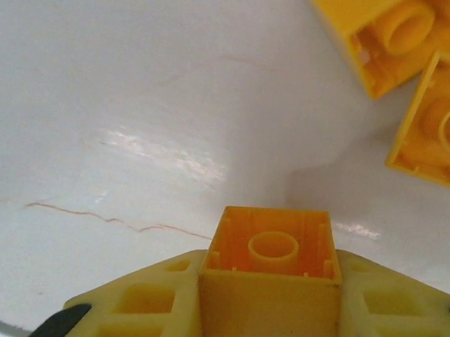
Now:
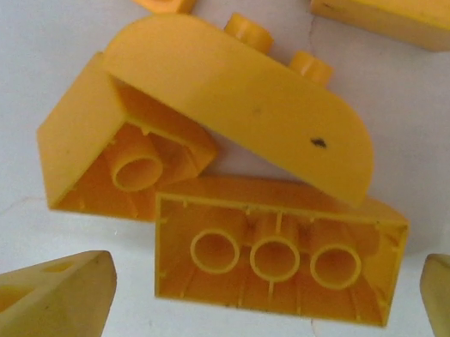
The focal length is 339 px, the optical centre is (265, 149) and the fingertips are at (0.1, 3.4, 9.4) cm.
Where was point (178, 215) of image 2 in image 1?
[445, 81]
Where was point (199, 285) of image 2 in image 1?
[432, 165]
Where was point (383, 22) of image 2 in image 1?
out of view
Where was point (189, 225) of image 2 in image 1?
out of view
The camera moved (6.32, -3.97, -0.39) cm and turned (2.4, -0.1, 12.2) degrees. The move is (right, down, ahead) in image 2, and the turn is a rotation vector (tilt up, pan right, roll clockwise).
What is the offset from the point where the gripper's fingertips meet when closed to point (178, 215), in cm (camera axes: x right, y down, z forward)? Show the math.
Match in image 1: (445, 81)
Lens distortion: small
With the camera's turn undone = (445, 81) rotated by (-2.4, 0.1, -12.2) degrees = (427, 59)
Shift in x = 427 − 178 = 249 px
Pixels from centre = 427 − 265 = 162 px
Depth = (focal length × move right − pixels from centre × move ahead) ÷ shift = (339 × 6.32 − 162 × (-0.39)) ÷ 249 = (2142.48 − (-63.18)) ÷ 249 = 2205.66 ÷ 249 = 8.9 cm
Right of the camera = (x − centre x) × depth ÷ focal length = (178 − 265) × 8.9 ÷ 339 = -2.3 cm
Down from the camera = (y − centre y) × depth ÷ focal length = (215 − 149) × 8.9 ÷ 339 = 1.7 cm
From the fingertips = (right, down, depth) − fingertips = (-2.3, 1.7, 8.9) − (0.1, 3.4, 9.4) = (-2.4, -1.7, -0.5) cm
Between the fingers? maybe
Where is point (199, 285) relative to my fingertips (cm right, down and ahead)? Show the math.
Match in image 1: (432, 165)
Lens distortion: small
With the camera's turn undone = (432, 165) rotated by (-2.4, 0.1, -12.2) degrees = (434, 143)
Shift in x = 434 − 199 = 235 px
Pixels from centre = 434 − 265 = 169 px
Depth = (focal length × move right − pixels from centre × move ahead) ÷ shift = (339 × 6.32 − 169 × (-0.39)) ÷ 235 = (2142.48 − (-65.91)) ÷ 235 = 2208.39 ÷ 235 = 9.4 cm
Right of the camera = (x − centre x) × depth ÷ focal length = (199 − 265) × 9.4 ÷ 339 = -1.8 cm
Down from the camera = (y − centre y) × depth ÷ focal length = (285 − 149) × 9.4 ÷ 339 = 3.8 cm
From the fingertips = (right, down, depth) − fingertips = (-1.8, 3.8, 9.4) − (0.1, 3.4, 9.4) = (-1.9, 0.4, 0.0) cm
Between the fingers? yes
